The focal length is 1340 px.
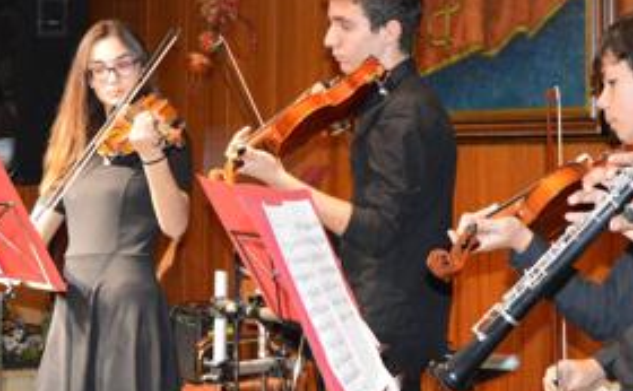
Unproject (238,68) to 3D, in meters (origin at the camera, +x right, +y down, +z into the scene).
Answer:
(-0.35, -0.57, 6.09)

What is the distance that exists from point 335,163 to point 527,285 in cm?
331

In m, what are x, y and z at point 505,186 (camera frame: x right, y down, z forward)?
(0.66, -0.03, 4.67)

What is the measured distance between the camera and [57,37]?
7.61 meters

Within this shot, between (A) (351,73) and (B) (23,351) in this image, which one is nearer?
(A) (351,73)

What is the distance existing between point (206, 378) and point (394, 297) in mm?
1372

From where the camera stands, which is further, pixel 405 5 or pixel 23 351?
pixel 23 351

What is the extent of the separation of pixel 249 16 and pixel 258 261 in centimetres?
369

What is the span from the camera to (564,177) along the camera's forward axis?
279cm

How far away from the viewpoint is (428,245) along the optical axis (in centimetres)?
308

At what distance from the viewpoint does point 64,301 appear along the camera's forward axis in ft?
11.3

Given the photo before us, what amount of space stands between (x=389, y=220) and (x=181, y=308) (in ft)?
6.74

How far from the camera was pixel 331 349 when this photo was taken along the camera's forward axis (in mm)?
2136

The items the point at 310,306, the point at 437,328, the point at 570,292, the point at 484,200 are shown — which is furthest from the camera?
the point at 484,200

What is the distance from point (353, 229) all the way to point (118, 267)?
0.71m

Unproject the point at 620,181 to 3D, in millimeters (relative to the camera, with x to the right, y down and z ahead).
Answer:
(491, -22, 2153)

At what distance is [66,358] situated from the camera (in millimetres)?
3437

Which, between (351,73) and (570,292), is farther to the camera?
(351,73)

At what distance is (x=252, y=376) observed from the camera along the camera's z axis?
470 centimetres

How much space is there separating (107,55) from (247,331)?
2.29 metres

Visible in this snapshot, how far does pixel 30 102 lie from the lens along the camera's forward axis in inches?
296

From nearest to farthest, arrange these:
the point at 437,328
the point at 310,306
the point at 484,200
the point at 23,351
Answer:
the point at 310,306 < the point at 437,328 < the point at 484,200 < the point at 23,351

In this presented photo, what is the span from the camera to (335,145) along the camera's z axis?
5613mm
